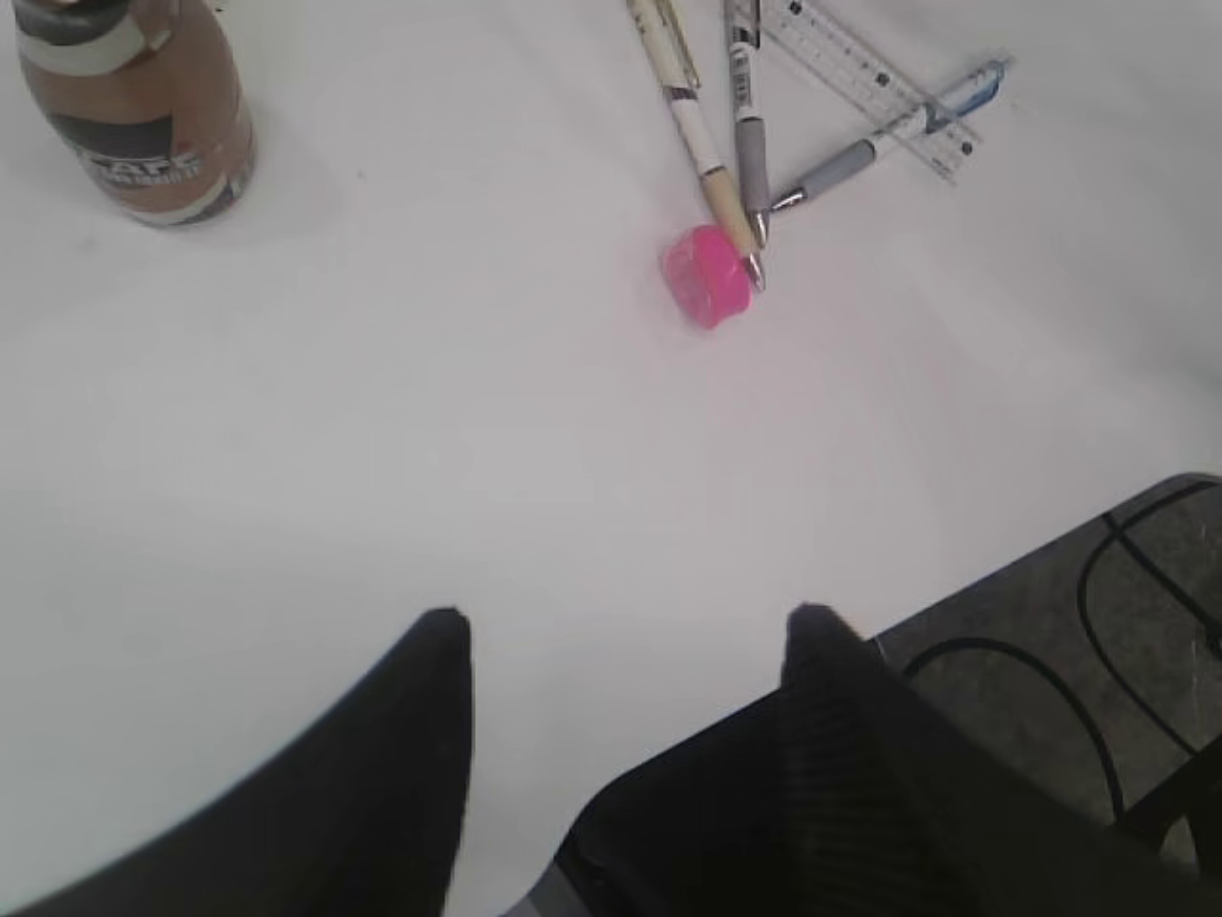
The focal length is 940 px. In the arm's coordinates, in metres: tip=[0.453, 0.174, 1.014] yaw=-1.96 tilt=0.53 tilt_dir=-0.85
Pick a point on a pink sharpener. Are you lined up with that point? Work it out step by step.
Pink sharpener: at (701, 266)
Spot straight below the gripper: (459, 570)
Offset right in the image: about 0.088 m
Offset up in the image: about 0.118 m
Image right, in the arm's axes = (cos(yaw), sin(yaw)) = (cos(-1.96), sin(-1.96)) = (-0.379, -0.925)
Image up, in the arm's axes = (-sin(yaw), cos(yaw)) = (0.925, -0.379)
Move = offset right * image right + offset up * image up = 0.088 * (-0.379, -0.925) + 0.118 * (0.925, -0.379) = (0.076, -0.126) m
Target = tip + move = (0.453, 0.174) + (0.076, -0.126) = (0.529, 0.048) m
Length of the move = sqrt(0.076^2 + (-0.126)^2) = 0.147 m
Lined up (within 0.02 m)? 0.147 >= 0.02, so no
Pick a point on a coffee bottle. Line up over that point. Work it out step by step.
Coffee bottle: at (134, 77)
Spot straight below the gripper: (459, 570)
Offset right in the image: about -0.098 m
Offset up in the image: about 0.135 m
Image right, in the arm's axes = (cos(yaw), sin(yaw)) = (cos(-1.96), sin(-1.96)) = (-0.379, -0.925)
Image up, in the arm's axes = (-sin(yaw), cos(yaw)) = (0.925, -0.379)
Move = offset right * image right + offset up * image up = -0.098 * (-0.379, -0.925) + 0.135 * (0.925, -0.379) = (0.162, 0.039) m
Target = tip + move = (0.453, 0.174) + (0.162, 0.039) = (0.615, 0.213) m
Length of the move = sqrt(0.162^2 + 0.039^2) = 0.167 m
Lined up to begin with (within 0.02 m)? 0.167 >= 0.02, so no
